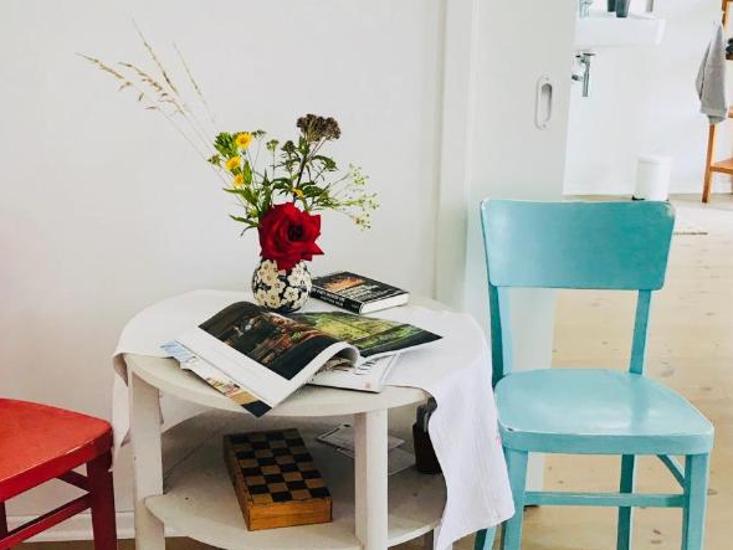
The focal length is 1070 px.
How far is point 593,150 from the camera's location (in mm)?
5883

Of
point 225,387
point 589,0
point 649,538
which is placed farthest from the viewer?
point 589,0

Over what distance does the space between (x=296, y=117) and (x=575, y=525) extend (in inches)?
47.6

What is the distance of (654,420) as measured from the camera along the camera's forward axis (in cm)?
209

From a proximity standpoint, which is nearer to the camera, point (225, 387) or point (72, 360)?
point (225, 387)

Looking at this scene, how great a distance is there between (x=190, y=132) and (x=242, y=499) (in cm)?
83

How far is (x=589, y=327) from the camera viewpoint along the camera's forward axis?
4076mm

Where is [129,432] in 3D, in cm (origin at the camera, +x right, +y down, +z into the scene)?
(-45, 30, 203)

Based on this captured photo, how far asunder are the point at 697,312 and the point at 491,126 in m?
2.09

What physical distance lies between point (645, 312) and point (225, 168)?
98cm

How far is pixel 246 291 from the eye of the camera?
2.34 m

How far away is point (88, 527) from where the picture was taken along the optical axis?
253 centimetres

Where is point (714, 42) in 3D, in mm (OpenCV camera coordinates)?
(1783, -1192, 5568)

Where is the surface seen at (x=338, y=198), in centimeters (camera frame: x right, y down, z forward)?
(-6, -17, 240)

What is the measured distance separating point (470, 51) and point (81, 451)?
1.17m

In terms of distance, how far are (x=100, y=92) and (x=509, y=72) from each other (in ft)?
2.96

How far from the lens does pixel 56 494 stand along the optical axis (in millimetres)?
2469

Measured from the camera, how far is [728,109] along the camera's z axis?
592 centimetres

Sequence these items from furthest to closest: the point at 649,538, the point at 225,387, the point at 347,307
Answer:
the point at 649,538 > the point at 347,307 > the point at 225,387

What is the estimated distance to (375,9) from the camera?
2300 mm

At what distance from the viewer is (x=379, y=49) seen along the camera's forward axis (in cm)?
232

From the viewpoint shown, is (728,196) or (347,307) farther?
(728,196)
